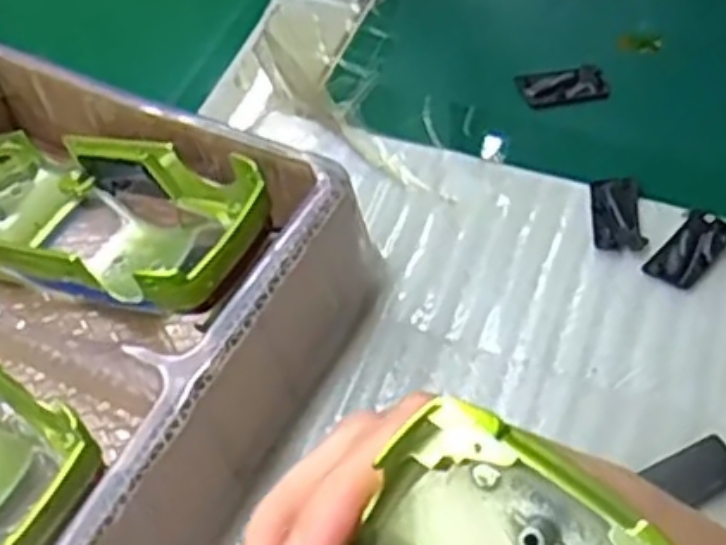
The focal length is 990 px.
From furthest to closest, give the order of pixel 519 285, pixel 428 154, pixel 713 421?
1. pixel 428 154
2. pixel 519 285
3. pixel 713 421

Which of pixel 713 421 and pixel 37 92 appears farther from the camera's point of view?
pixel 37 92

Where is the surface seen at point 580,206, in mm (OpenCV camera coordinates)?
(76, -23, 345)

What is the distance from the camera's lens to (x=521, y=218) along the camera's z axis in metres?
0.346

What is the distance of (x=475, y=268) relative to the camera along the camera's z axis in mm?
336

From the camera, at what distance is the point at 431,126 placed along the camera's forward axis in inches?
15.01

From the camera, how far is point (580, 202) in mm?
346

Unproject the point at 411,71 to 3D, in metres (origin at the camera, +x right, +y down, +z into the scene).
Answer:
(0.020, -0.082, 0.402)

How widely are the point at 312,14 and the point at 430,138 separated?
0.282 ft

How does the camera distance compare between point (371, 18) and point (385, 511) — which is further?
point (371, 18)

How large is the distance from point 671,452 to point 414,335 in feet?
0.286

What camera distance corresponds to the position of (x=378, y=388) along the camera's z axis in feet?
1.022

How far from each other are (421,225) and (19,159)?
0.493 feet

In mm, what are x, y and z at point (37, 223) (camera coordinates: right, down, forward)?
(-114, -17, 351)

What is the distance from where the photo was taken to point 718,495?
0.934 feet

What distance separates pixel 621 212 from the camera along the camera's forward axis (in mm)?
342

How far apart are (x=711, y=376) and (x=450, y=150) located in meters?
0.127

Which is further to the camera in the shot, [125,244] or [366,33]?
[366,33]

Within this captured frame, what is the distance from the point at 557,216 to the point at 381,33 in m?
0.121

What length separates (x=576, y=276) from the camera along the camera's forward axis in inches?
12.96

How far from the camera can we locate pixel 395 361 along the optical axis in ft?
1.041

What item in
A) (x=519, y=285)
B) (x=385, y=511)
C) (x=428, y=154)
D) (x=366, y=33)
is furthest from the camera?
(x=366, y=33)

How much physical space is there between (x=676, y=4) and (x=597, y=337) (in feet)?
0.579
